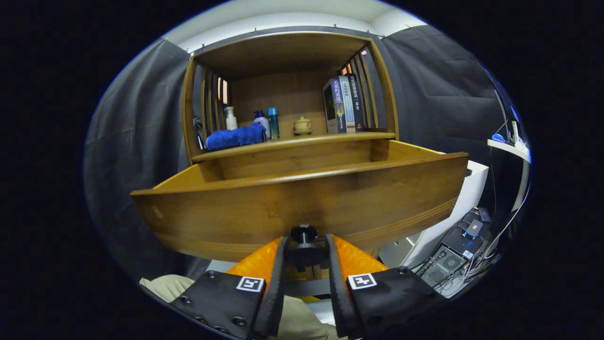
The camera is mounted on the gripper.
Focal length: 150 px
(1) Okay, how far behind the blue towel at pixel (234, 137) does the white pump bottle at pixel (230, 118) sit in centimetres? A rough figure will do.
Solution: 15 centimetres.
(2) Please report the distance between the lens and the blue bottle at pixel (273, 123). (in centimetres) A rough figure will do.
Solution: 59 centimetres.
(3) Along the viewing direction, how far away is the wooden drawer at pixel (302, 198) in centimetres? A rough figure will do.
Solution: 14 centimetres.
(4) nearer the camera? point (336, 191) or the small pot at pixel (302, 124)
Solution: Point (336, 191).
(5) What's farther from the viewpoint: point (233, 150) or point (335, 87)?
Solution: Point (335, 87).
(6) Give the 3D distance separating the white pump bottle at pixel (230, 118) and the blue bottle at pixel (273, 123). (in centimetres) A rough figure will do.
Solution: 19 centimetres.
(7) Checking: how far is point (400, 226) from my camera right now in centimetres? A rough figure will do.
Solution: 17 centimetres.
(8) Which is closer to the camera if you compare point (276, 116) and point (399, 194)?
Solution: Point (399, 194).
